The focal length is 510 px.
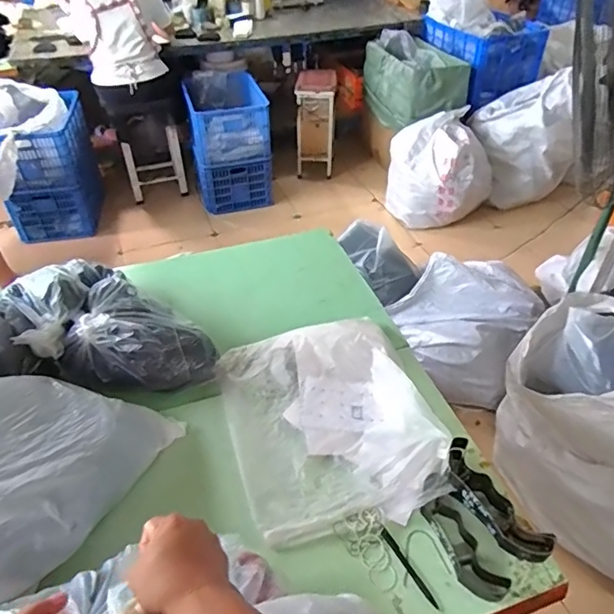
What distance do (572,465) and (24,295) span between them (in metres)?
1.46

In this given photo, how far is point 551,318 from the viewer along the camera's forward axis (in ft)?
5.35

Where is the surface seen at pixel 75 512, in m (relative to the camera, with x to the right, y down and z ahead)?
(-0.335, 0.299, 0.741)

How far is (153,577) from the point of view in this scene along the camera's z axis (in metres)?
0.42

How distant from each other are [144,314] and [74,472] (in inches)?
13.77

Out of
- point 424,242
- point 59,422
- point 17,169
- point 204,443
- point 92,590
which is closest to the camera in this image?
point 92,590

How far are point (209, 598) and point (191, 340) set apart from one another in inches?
26.73

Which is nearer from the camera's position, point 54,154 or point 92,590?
point 92,590

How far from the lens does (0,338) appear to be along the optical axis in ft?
3.13

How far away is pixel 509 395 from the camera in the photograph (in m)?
1.68

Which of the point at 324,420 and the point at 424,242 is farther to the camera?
the point at 424,242

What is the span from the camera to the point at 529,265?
8.024 feet

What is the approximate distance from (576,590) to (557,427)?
45.7 centimetres

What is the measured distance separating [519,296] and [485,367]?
0.34 m

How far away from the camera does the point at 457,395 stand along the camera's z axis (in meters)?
1.90

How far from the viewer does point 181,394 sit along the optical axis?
103.3 centimetres

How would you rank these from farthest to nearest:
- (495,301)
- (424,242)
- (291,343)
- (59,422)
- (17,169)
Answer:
1. (424,242)
2. (17,169)
3. (495,301)
4. (291,343)
5. (59,422)

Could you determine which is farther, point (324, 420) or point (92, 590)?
point (324, 420)

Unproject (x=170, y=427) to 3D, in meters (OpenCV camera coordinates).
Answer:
(-0.251, 0.221, 0.938)

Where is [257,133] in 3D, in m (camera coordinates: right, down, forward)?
(-0.271, -0.956, 2.818)

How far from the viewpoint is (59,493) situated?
727 millimetres

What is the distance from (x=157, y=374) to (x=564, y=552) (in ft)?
4.32

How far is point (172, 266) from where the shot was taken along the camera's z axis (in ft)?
4.55
